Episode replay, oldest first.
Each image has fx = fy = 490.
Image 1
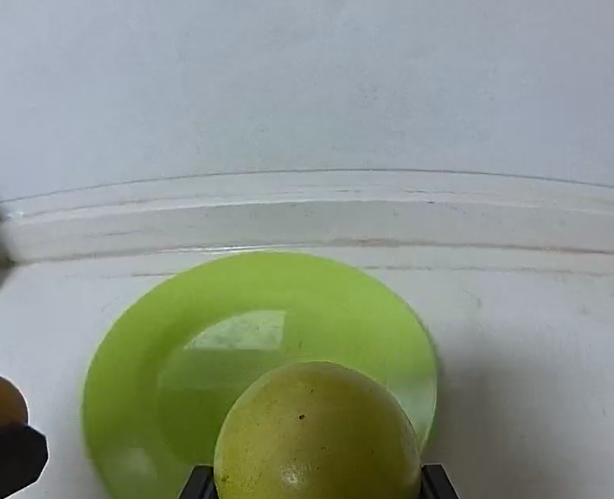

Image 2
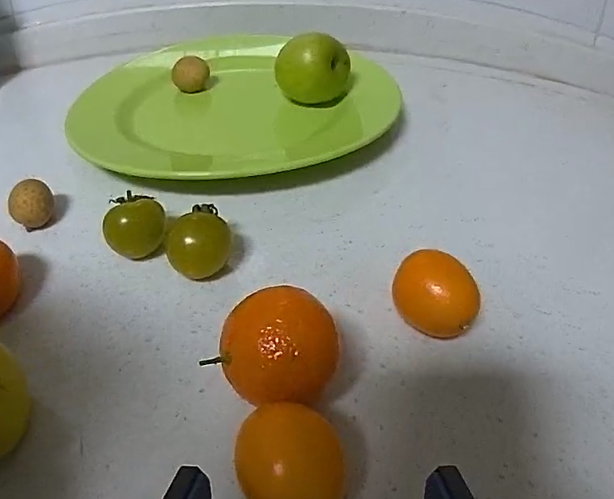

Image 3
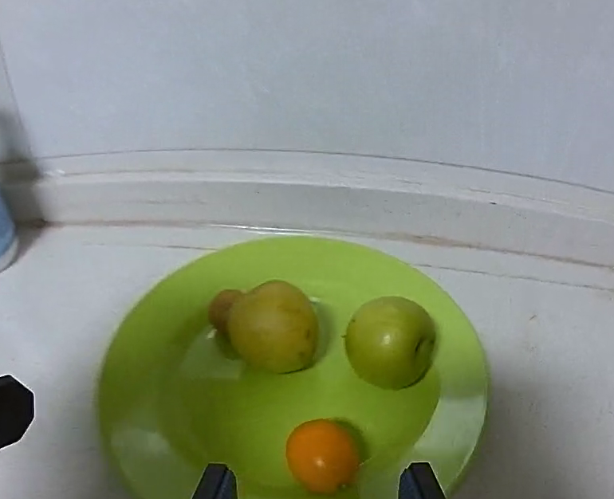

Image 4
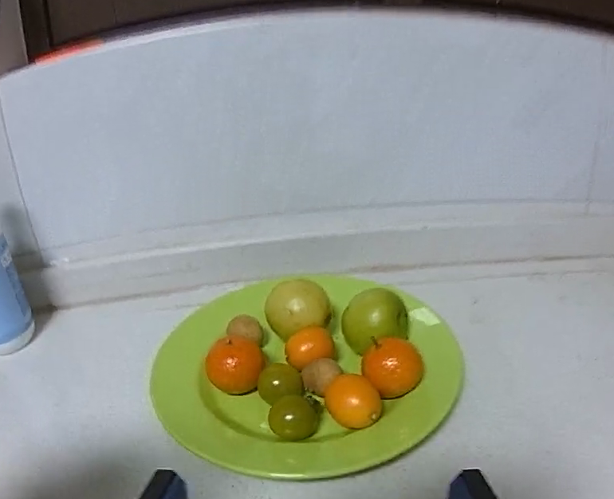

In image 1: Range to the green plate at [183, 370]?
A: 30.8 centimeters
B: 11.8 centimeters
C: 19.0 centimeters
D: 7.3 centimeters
A
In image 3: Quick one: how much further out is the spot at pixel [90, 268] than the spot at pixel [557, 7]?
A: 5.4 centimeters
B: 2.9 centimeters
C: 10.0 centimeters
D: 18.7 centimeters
C
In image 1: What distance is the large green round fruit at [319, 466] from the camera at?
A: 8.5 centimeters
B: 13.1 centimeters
A
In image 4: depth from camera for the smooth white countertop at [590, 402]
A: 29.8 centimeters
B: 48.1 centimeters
A
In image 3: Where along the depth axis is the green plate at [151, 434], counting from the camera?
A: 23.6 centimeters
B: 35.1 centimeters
A
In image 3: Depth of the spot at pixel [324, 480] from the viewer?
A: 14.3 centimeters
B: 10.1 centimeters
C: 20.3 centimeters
C
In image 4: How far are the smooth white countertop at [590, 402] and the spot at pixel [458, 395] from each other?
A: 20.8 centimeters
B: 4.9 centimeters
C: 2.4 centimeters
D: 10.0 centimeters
D
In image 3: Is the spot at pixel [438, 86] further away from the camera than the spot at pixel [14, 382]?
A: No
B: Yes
B
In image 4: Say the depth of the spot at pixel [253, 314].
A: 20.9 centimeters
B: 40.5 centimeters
B
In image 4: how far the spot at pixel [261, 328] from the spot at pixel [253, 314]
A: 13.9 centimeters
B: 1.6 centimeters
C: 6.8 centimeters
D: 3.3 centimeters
D
